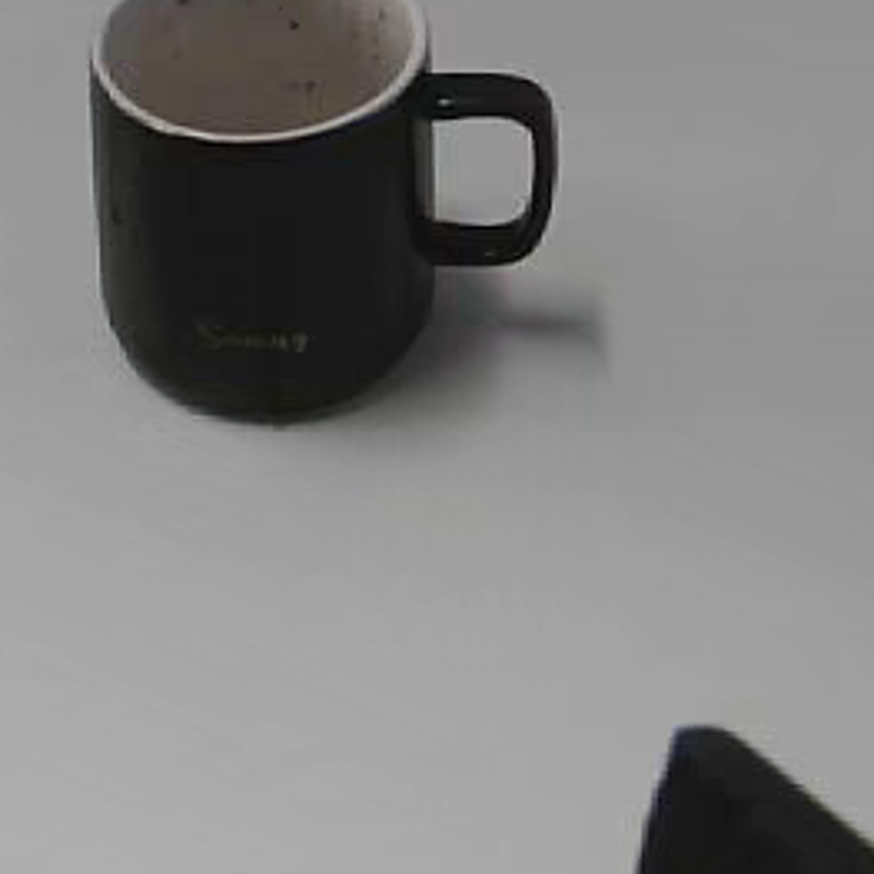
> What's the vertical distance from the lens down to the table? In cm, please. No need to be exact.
32 cm.
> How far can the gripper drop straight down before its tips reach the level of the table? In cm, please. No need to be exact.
21 cm.
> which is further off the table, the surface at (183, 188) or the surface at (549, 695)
The surface at (183, 188).
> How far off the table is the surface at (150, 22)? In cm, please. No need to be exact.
8 cm.
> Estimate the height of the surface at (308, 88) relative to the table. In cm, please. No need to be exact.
5 cm.
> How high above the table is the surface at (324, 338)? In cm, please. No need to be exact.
3 cm.
